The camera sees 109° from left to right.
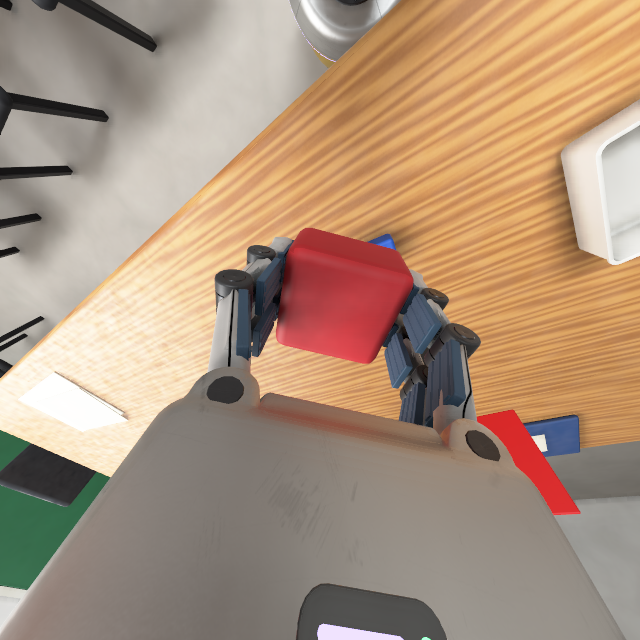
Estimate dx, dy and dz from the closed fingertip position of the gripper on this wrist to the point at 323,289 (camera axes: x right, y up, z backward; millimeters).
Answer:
(-11, 2, 23)

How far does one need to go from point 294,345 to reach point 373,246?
0.269 ft

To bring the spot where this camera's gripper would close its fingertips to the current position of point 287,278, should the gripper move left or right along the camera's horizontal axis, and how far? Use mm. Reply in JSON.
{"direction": "left", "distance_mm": 31}

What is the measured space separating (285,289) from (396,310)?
2.54 inches

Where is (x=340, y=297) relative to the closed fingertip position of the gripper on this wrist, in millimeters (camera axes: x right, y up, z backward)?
(-1, -2, 21)

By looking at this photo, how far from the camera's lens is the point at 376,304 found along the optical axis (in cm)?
12.8

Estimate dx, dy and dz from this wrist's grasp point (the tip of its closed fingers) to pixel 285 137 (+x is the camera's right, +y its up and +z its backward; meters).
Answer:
(-0.077, 0.325, -0.275)

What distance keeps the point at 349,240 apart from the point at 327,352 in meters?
0.074

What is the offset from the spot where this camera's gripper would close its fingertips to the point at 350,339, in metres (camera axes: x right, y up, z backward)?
(0.007, -0.027, 0.004)

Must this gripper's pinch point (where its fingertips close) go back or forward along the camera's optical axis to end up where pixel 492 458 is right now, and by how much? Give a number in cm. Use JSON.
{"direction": "back", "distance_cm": 9.6}

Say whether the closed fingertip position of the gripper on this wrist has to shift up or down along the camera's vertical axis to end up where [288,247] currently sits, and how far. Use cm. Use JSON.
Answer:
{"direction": "up", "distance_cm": 2.8}

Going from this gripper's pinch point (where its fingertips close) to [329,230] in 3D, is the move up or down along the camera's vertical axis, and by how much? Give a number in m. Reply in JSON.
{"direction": "up", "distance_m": 0.187}

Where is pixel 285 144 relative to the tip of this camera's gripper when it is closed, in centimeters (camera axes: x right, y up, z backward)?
(-7.8, 31.7, -28.1)

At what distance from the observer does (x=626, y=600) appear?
2.242 meters

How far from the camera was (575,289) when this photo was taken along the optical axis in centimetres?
53.2

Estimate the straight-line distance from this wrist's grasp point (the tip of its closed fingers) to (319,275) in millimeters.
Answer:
31

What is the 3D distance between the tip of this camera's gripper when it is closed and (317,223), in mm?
410

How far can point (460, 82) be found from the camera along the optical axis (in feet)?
1.181

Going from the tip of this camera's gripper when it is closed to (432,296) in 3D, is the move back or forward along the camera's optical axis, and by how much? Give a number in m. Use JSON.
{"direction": "back", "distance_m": 0.027}

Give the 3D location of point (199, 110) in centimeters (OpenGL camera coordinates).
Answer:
(-54.4, 94.5, -102.6)
